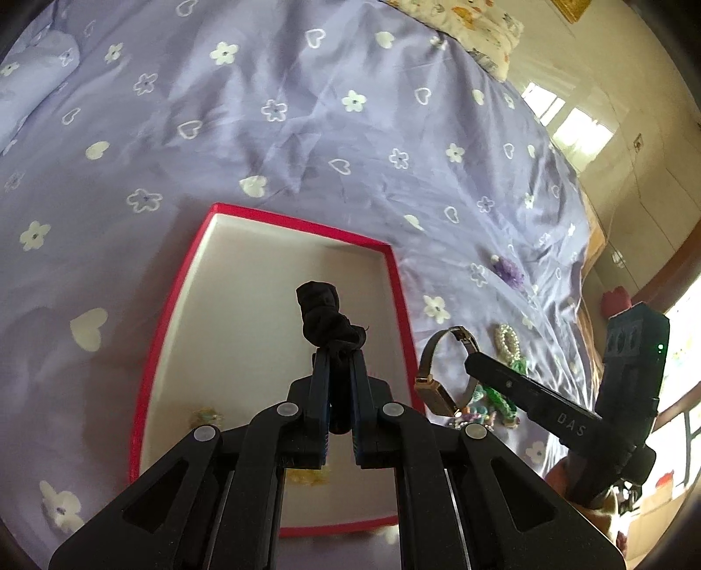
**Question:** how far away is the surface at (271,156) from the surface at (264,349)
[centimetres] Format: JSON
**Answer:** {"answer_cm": 27.9}

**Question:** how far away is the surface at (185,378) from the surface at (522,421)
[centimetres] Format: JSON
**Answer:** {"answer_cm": 39.8}

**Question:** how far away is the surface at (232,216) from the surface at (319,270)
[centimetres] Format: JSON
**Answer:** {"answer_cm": 11.2}

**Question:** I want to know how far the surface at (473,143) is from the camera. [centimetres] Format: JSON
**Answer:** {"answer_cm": 46.4}

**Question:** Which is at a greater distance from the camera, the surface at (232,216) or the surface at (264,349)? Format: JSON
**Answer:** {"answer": "surface at (232,216)"}

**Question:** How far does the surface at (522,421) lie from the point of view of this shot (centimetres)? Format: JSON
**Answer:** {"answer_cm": 27.4}

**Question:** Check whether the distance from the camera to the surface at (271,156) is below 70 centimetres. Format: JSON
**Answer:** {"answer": true}

